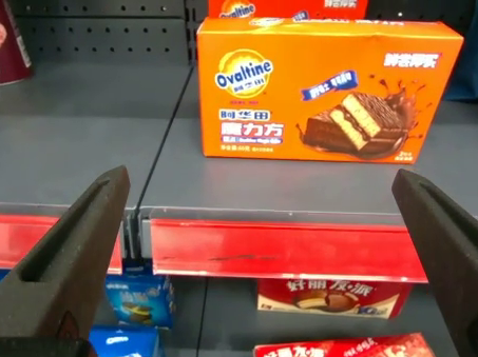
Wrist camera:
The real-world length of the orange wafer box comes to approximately 181 millimetres.
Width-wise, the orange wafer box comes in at 108 millimetres.
